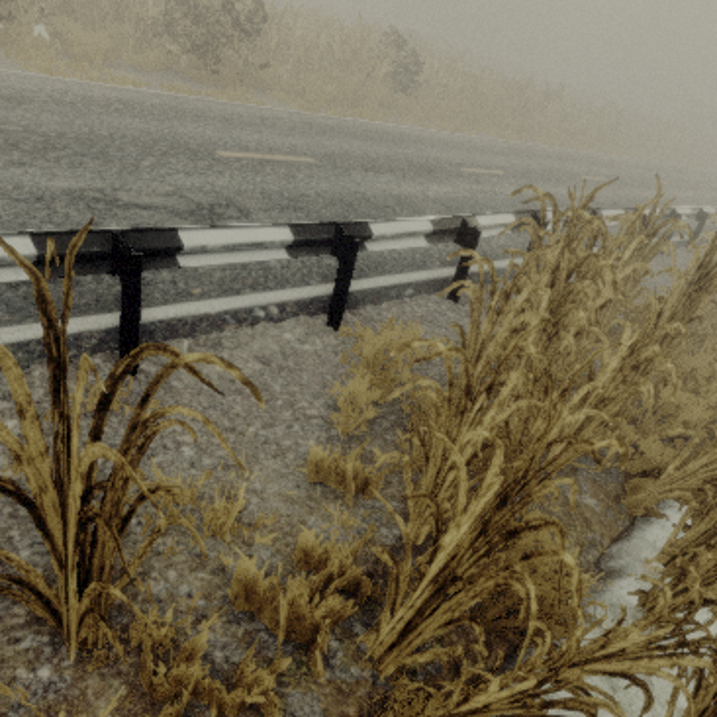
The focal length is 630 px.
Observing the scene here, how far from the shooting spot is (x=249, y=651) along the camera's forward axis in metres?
2.85

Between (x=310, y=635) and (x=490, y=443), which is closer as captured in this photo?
(x=310, y=635)

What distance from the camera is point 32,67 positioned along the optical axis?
1198 cm

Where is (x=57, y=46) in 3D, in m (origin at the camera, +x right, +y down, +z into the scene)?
(-6.22, -6.50, 15.50)

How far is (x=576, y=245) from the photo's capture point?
508 cm

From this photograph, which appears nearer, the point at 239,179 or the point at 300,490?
the point at 300,490

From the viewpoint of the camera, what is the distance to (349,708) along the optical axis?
2.89 metres

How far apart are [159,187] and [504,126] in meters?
19.3

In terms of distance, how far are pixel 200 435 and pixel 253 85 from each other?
14035 mm

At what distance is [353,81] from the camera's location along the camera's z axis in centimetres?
1914

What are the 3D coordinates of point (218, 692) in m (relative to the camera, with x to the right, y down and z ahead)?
(-0.59, 1.43, 2.62)

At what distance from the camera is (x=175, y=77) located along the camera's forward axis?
14992 millimetres

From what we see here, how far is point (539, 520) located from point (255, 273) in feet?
16.0

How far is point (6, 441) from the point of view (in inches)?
88.1

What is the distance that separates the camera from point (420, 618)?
279cm

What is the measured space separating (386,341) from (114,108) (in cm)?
717

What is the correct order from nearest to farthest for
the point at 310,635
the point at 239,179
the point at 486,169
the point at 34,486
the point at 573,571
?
the point at 573,571
the point at 34,486
the point at 310,635
the point at 239,179
the point at 486,169

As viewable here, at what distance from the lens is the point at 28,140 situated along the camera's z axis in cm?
789

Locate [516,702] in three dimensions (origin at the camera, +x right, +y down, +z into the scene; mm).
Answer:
(658, 1443, 2404)

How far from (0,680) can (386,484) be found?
241 cm

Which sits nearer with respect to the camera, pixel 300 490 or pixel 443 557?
pixel 443 557

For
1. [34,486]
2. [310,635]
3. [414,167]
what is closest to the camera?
[34,486]

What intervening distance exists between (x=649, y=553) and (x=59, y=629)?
425cm
